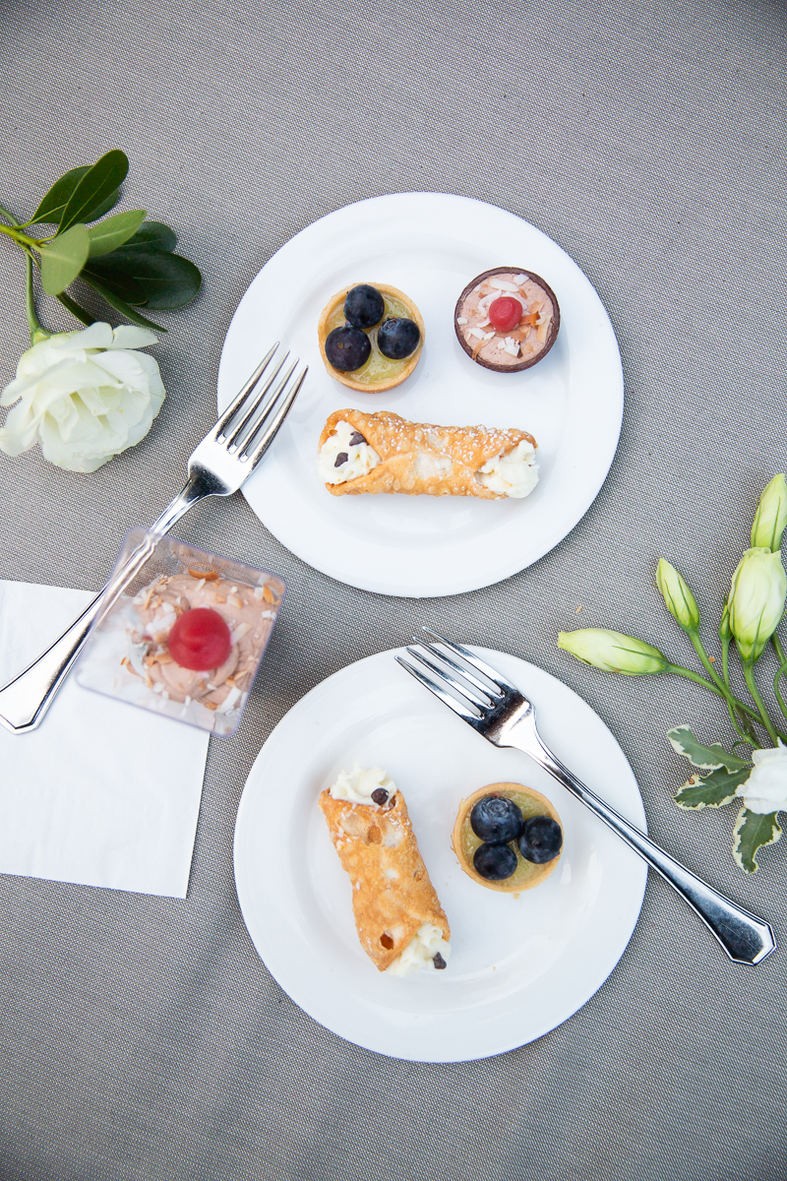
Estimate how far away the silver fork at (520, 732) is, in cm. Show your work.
Edge pixels: (419, 643), (770, 953)
Actual size ≈ 18.3 cm
Size in the image = sqrt((770 - 419)^2 + (953 - 643)^2) = 468 px
Focal length ≈ 1690 px
Distance = focal length * actual size / size in the image = 1690 * 18.3 / 468 = 66.1 cm
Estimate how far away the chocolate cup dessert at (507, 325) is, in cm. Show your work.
Edge pixels: (507, 266), (507, 372)
Actual size ≈ 4.2 cm
Size in the image = 372 - 266 = 106 px
Distance = focal length * actual size / size in the image = 1690 * 4.2 / 106 = 67.0 cm
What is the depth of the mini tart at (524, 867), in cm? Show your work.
Edge pixels: (514, 782), (514, 897)
Actual size ≈ 4.5 cm
Size in the image = 897 - 782 = 115 px
Distance = focal length * actual size / size in the image = 1690 * 4.5 / 115 = 66.1 cm
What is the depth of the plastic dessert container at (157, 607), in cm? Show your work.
Edge pixels: (89, 637), (248, 694)
Actual size ≈ 6.4 cm
Size in the image = sqrt((248 - 89)^2 + (694 - 637)^2) = 169 px
Distance = focal length * actual size / size in the image = 1690 * 6.4 / 169 = 64.0 cm
